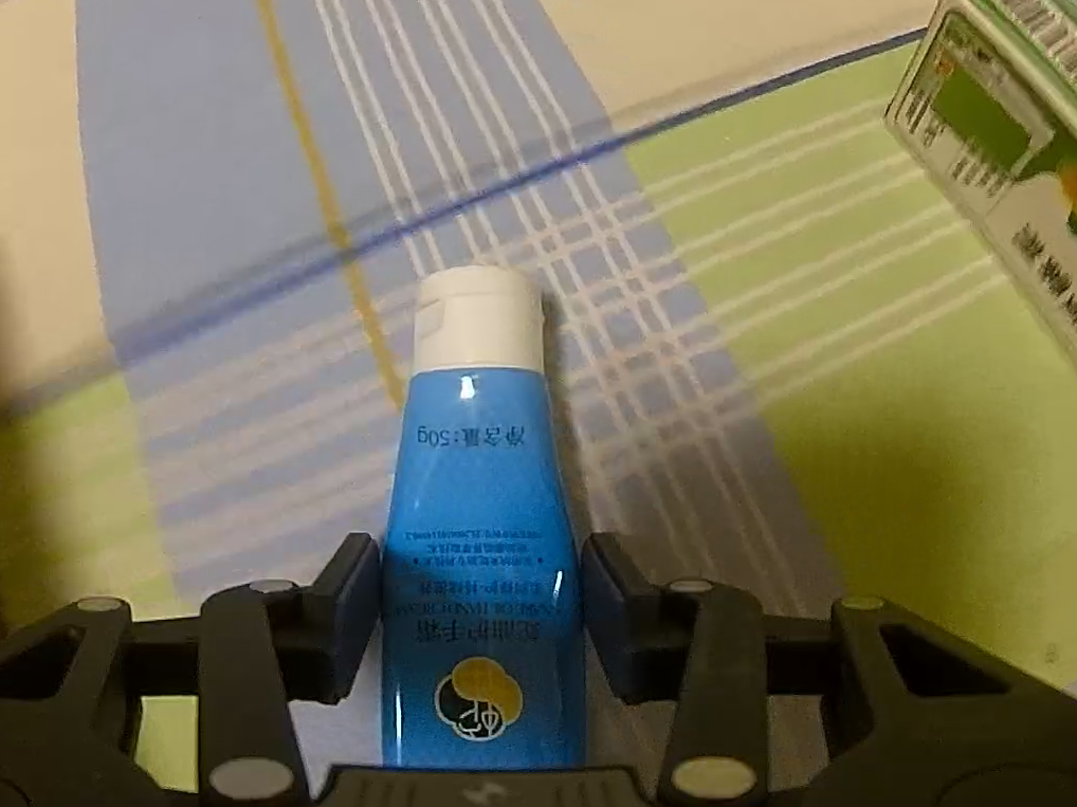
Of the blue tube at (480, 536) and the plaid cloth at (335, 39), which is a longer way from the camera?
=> Farther: the plaid cloth
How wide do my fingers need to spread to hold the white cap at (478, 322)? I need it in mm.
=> I'd say 28 mm.
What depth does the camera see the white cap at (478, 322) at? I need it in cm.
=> 16 cm from the camera.
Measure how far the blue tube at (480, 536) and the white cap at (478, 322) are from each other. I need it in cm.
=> Around 4 cm.
